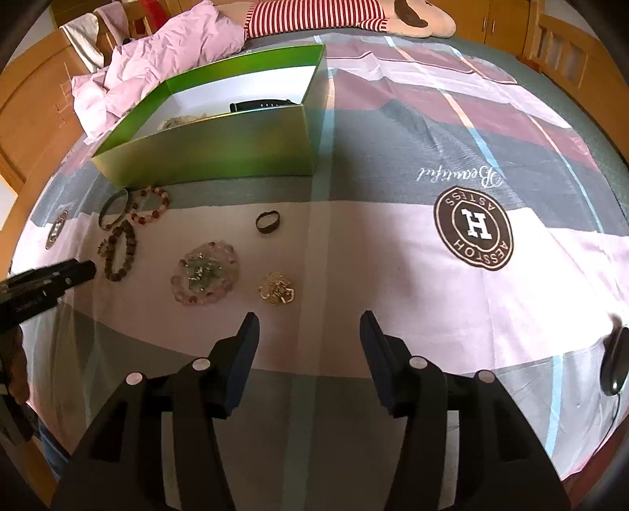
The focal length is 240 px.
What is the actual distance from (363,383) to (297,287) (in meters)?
0.076

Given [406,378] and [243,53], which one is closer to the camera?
[406,378]

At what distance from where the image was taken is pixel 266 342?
14.8 cm

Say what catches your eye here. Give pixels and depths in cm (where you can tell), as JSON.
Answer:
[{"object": "box", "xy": [212, 153], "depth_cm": 19.2}, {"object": "striped plush toy", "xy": [342, 15]}, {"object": "black watch", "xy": [261, 105]}, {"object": "gold trinket", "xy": [277, 289], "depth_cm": 16.4}, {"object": "dark ring", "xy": [268, 221]}, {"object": "green pendant", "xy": [205, 272], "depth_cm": 17.7}]

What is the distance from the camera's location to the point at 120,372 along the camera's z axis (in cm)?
14.0

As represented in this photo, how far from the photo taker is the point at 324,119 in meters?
0.254

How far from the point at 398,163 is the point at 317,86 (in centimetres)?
10.7

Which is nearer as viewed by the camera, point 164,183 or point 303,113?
point 303,113

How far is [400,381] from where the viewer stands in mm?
66

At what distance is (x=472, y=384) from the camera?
0.061 metres

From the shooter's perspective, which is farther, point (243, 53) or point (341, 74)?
point (243, 53)

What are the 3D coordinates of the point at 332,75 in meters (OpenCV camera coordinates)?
(0.033, -0.281, 0.299)

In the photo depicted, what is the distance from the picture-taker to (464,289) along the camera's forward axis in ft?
0.482

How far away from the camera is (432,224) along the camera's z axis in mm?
174

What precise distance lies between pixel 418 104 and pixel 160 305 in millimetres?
380

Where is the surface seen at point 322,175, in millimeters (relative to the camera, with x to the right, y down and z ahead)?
(10, -72, 209)

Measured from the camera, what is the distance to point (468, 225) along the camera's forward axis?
0.552ft

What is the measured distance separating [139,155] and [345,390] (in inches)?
11.05
